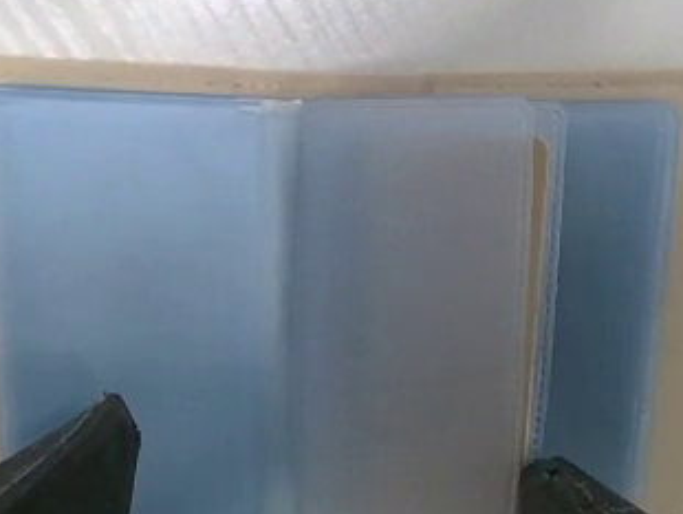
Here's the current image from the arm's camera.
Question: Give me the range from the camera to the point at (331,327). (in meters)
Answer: 0.159 m

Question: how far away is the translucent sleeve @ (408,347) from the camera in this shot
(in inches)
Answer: 5.8 in

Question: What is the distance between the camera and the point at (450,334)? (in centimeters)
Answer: 14.2 cm

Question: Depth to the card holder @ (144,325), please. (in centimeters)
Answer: 16.2 cm

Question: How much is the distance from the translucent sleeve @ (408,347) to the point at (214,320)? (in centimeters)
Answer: 3.9 cm

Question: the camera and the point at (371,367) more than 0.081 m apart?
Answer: Yes

